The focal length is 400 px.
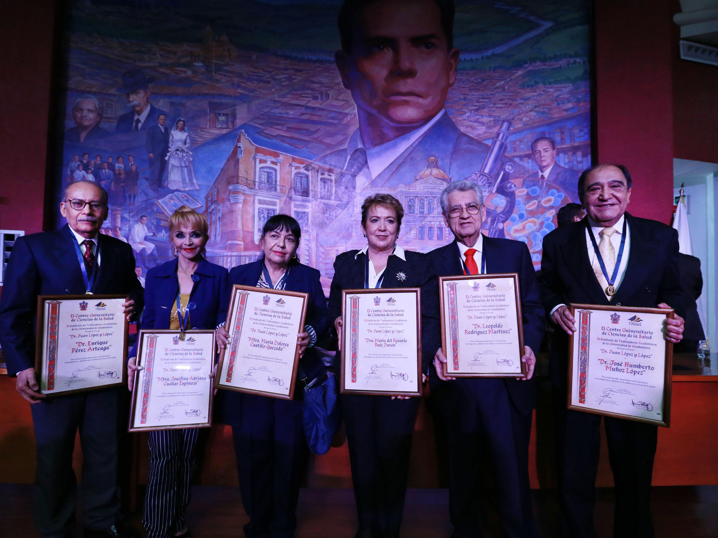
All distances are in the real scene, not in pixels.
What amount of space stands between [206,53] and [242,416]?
4.89m

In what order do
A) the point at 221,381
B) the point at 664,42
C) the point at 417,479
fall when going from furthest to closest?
the point at 664,42 > the point at 417,479 > the point at 221,381

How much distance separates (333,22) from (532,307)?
191 inches

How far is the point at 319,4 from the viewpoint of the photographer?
5259mm

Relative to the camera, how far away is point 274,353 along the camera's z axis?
202 centimetres

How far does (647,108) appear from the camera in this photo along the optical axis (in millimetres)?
4790

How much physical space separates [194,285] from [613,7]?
5.87 meters

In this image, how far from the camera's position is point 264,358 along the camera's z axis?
6.63ft

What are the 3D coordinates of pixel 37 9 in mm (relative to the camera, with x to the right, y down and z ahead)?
(-3880, -3135, 4863)

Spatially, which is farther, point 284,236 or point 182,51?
point 182,51

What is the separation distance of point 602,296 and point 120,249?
2576 millimetres

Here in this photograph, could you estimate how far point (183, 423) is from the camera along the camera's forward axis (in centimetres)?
203

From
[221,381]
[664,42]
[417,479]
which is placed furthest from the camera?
[664,42]

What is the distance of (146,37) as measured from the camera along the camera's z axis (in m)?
5.14

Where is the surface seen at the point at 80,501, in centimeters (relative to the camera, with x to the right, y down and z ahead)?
(-185, 155, 267)

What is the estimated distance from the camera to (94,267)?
2.14 meters

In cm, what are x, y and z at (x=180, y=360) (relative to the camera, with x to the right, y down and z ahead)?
(-91, 47, 205)

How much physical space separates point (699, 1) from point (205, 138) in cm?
686

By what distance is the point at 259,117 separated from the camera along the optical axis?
204 inches

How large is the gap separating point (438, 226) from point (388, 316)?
339cm

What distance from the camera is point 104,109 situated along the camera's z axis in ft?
16.6

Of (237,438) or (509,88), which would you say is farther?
(509,88)

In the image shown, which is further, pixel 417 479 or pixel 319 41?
pixel 319 41
